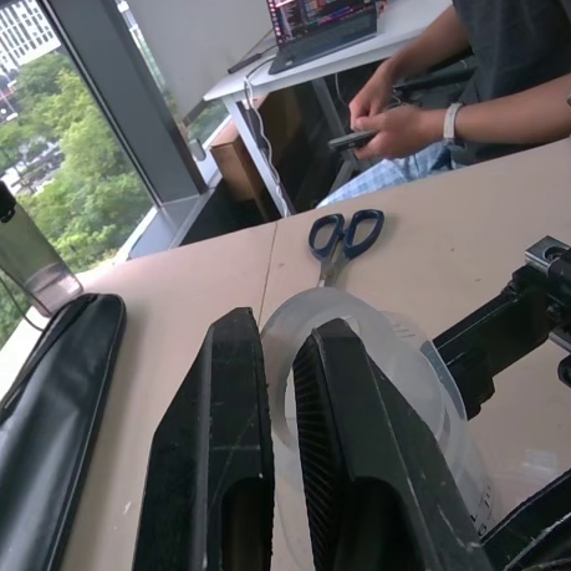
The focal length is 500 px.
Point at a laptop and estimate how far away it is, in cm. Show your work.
Pixel: (314, 24)
Edge pixels: (274, 33), (376, 29)
Size in the image = √((376 - 274)² + (33 - 29)²) = 102 px
True size ≈ 19.1 cm
Depth = focal length × true size / size in the image = 500 × 19.1 / 102 = 93.6 cm
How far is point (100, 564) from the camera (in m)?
0.320
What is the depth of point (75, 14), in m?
0.958
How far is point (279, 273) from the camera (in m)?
0.473
